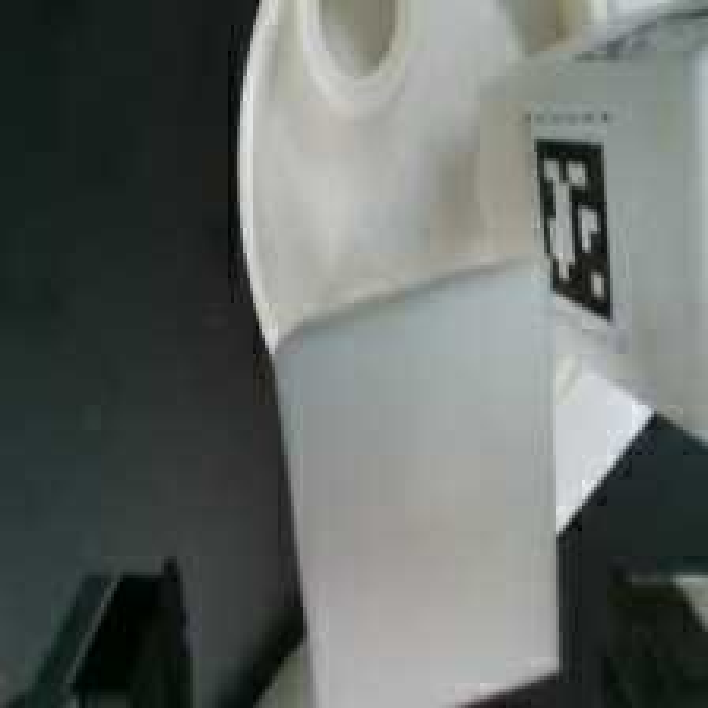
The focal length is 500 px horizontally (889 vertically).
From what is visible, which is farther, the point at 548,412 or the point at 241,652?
the point at 241,652

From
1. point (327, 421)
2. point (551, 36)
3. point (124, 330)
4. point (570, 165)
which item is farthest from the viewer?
point (124, 330)

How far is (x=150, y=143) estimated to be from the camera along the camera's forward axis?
0.155m

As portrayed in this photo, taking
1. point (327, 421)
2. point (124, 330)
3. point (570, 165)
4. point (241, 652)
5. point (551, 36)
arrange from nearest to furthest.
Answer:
1. point (327, 421)
2. point (570, 165)
3. point (551, 36)
4. point (124, 330)
5. point (241, 652)

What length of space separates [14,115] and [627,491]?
219 mm

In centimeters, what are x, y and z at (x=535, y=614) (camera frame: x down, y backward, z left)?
(2.1, -6.9, -2.4)

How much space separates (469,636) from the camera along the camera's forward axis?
0.069 meters

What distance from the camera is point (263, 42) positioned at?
0.127 metres

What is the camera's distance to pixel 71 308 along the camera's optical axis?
0.535 ft

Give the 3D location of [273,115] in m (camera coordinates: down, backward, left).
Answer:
(-0.038, -0.145, 0.025)

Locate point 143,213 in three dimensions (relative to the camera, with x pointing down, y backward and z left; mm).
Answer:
(-24, -159, 68)

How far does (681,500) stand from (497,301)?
16.8cm

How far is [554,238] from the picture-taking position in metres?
0.110

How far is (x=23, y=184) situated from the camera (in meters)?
0.156

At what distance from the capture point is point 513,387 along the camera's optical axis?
0.064 meters

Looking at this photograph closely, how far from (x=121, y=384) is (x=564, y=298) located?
138 mm

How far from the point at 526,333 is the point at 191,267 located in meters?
0.126

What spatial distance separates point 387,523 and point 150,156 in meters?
0.123

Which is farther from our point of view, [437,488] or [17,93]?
[17,93]

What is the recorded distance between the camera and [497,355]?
0.063 metres

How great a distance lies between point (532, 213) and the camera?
4.58 inches

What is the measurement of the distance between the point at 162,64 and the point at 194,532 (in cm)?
9.0

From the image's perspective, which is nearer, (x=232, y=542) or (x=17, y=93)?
(x=17, y=93)
